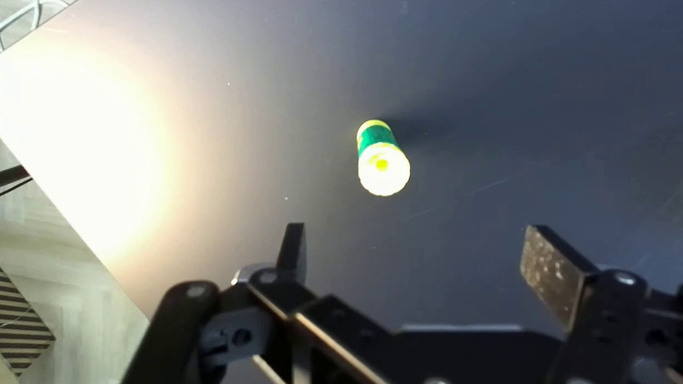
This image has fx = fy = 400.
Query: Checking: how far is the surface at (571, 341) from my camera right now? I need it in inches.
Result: 3.2 inches
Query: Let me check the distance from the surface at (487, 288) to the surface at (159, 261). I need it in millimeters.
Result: 328 millimeters
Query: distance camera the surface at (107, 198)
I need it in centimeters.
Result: 38.3 centimeters
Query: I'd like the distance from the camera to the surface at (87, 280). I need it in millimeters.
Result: 1291 millimeters
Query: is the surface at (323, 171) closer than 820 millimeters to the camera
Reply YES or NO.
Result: YES
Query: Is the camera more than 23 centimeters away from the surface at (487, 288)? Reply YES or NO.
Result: YES
